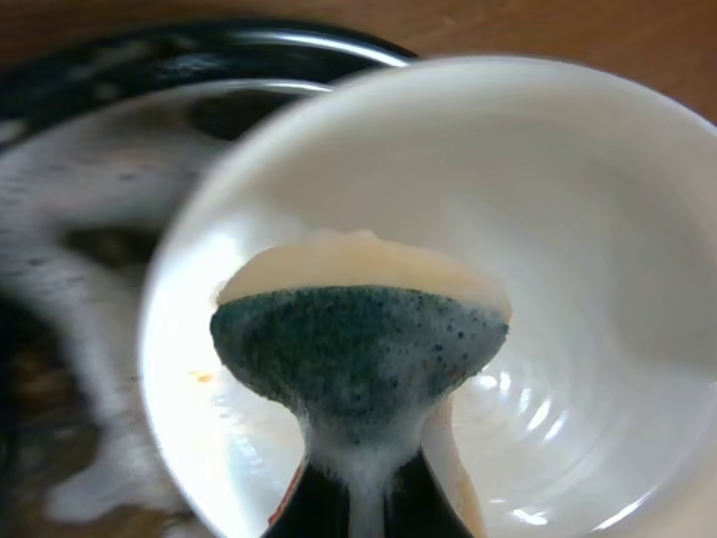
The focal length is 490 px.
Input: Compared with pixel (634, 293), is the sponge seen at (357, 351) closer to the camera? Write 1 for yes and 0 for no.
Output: 1
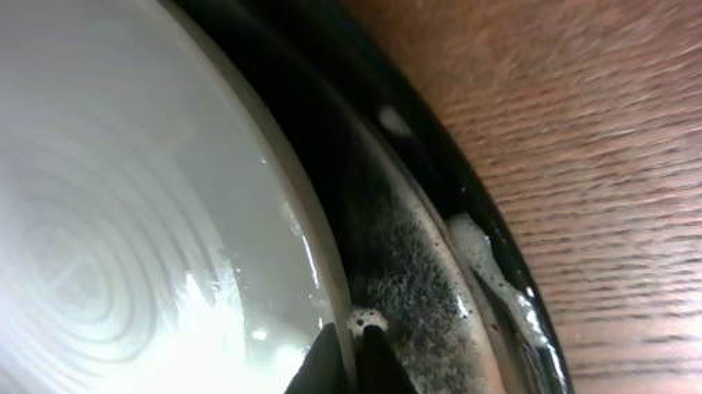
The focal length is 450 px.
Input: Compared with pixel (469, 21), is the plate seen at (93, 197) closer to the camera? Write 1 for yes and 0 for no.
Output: 0
